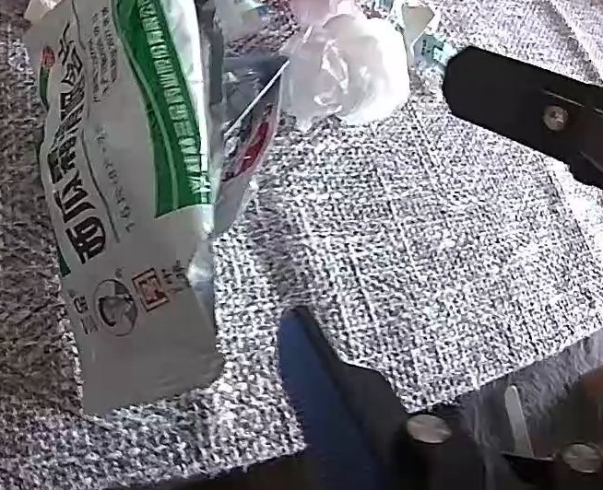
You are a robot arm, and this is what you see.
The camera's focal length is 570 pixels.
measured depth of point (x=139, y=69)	0.12 m
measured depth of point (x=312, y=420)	0.10 m
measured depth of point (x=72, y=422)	0.12 m
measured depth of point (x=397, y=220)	0.20 m
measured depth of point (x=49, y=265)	0.14 m
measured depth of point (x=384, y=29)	0.19 m
